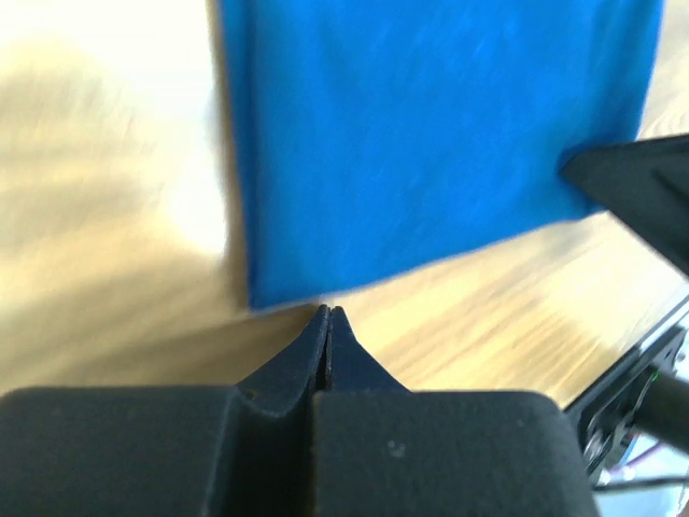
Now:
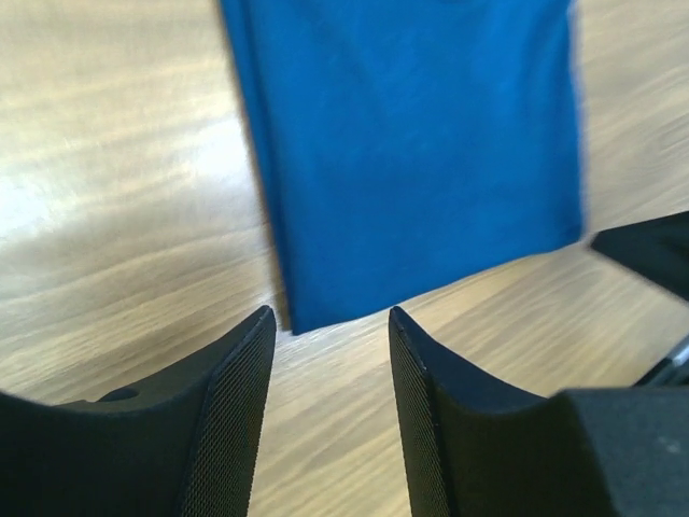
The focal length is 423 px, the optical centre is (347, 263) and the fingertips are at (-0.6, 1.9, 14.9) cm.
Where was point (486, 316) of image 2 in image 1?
[492, 296]
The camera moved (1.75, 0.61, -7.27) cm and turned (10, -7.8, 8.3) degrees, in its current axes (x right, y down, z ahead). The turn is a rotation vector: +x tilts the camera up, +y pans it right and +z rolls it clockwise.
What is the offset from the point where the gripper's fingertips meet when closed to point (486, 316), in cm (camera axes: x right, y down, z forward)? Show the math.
Match in image 1: (492, 296)
Lens distortion: small
Corrected for the turn = (492, 296) rotated by (-10, 7.8, -8.3) degrees = (574, 348)
Disparity in x = 574 - 486 = 88 px
Pixels from centre = 574 - 347 = 227 px
Depth = (focal length * move right - pixels from centre * move ahead) / disparity = (423 * 1.75 - 227 * (-7.27)) / 88 = (740.25 - (-1650.29)) / 88 = 2390.54 / 88 = 27.2 cm
Right of the camera = (x - centre x) * depth / focal length = (486 - 347) * 27.2 / 423 = 8.9 cm
Down from the camera = (y - centre y) * depth / focal length = (316 - 263) * 27.2 / 423 = 3.4 cm
Offset = (right, down, depth) - fingertips = (8.9, 3.4, 27.2) - (-0.6, 1.9, 14.9) = (9.5, 1.5, 12.3) cm
Between the fingers? no
